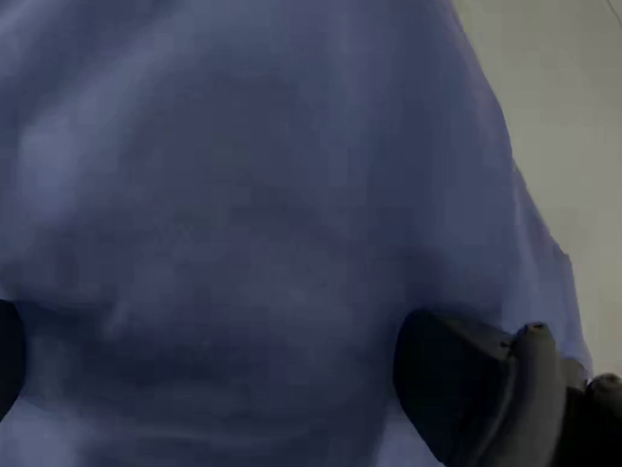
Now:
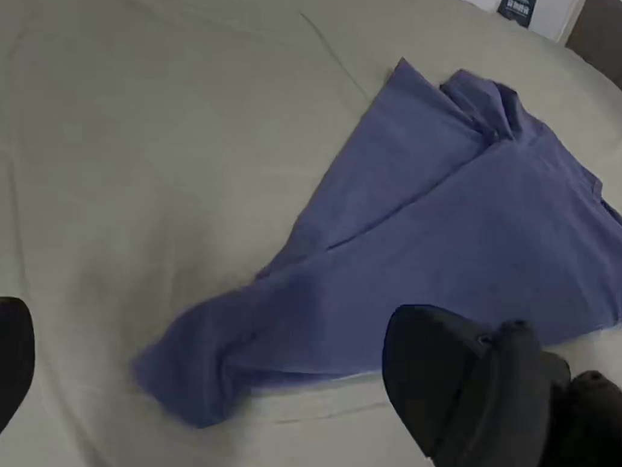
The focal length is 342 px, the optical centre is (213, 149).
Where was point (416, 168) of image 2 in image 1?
out of view
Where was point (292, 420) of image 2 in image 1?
out of view
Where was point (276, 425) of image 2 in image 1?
out of view
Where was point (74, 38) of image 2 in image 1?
out of view
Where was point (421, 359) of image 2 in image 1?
on the gripper
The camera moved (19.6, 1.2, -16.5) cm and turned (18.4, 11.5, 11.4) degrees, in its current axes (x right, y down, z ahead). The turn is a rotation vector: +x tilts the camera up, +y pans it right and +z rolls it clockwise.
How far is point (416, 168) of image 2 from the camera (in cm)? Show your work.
Same point in image 1: out of view, so can't triangulate
Depth by eye ≈ 29.9 cm
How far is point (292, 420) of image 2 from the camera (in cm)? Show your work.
Same point in image 1: out of view, so can't triangulate
Depth by eye ≈ 15.9 cm
